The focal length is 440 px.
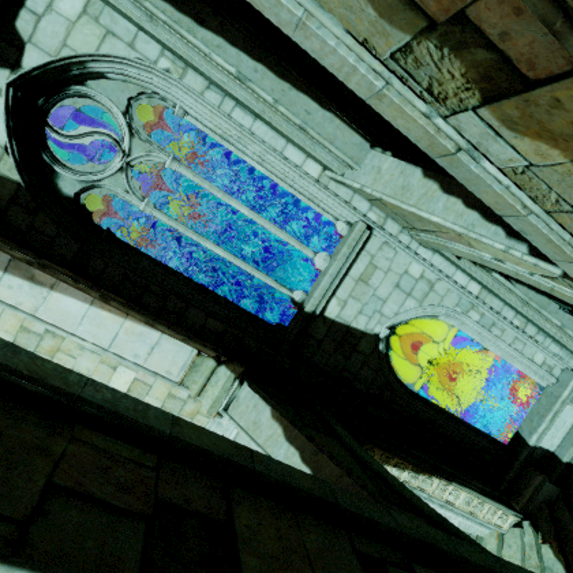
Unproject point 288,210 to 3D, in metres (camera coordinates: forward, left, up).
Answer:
(16.24, -0.12, 2.72)

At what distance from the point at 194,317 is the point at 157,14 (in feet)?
14.0

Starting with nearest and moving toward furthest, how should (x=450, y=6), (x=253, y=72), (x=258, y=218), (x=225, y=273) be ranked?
(x=450, y=6) < (x=253, y=72) < (x=258, y=218) < (x=225, y=273)

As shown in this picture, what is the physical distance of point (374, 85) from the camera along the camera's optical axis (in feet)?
11.7

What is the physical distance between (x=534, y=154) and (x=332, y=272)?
4.60 metres

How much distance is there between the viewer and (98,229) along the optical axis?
719 centimetres

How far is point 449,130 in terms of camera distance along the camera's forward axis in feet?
11.7

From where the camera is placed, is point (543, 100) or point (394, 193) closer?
point (543, 100)

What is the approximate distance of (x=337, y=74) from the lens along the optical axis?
12.4 feet

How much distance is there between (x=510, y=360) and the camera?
9.27 metres

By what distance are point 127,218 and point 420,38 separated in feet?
19.7

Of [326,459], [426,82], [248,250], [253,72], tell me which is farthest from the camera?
[248,250]

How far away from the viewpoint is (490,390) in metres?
13.9

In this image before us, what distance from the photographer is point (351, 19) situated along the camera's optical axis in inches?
123

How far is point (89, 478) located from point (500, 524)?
956cm

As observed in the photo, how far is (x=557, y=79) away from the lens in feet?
8.03

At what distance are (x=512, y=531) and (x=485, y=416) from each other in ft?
16.1

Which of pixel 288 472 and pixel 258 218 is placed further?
pixel 258 218

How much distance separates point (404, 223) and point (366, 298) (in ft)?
5.06

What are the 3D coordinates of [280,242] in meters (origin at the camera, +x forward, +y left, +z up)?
(15.94, 0.18, 1.55)

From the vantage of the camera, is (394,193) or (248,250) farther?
(248,250)

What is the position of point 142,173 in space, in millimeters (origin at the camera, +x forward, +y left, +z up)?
(12496, 3928, 3055)

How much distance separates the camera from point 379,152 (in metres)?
6.93
